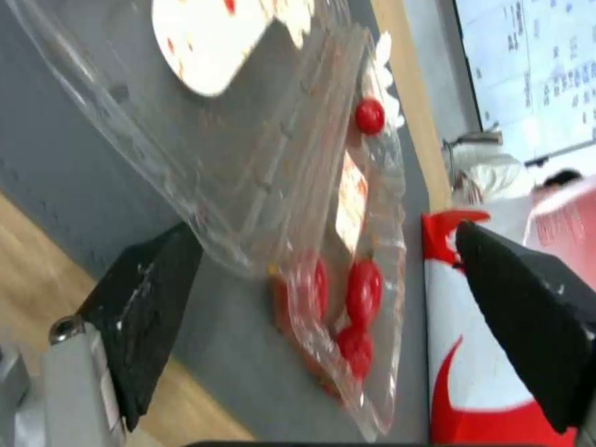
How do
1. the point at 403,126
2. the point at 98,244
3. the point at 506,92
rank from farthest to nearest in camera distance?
1. the point at 506,92
2. the point at 403,126
3. the point at 98,244

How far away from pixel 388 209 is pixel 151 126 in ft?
0.56

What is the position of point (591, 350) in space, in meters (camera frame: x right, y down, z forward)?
(0.064, 0.021, 0.069)

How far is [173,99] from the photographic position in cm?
12.2

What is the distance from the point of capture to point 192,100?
5.09 inches

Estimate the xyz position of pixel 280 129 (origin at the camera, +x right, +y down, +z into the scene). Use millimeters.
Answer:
(-9, -37, 174)

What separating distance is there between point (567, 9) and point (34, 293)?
3.11m

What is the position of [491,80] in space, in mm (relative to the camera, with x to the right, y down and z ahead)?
(1766, -976, 2938)

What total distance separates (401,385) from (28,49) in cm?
27.7

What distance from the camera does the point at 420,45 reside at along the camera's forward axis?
3081mm

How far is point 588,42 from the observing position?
225.2cm

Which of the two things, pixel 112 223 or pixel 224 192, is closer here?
pixel 112 223

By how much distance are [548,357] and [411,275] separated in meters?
0.27

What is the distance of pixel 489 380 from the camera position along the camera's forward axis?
280 mm

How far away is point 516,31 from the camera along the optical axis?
2.67m

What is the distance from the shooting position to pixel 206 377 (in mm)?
114

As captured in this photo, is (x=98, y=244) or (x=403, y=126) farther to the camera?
(x=403, y=126)

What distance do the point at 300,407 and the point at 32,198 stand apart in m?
0.12

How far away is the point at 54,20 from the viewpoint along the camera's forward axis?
3.64 inches

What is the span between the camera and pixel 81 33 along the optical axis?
9.8 cm

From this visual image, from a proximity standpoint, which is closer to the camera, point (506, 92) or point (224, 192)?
point (224, 192)

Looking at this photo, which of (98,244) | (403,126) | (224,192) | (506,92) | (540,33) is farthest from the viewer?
(506,92)

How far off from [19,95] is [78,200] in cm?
2.3
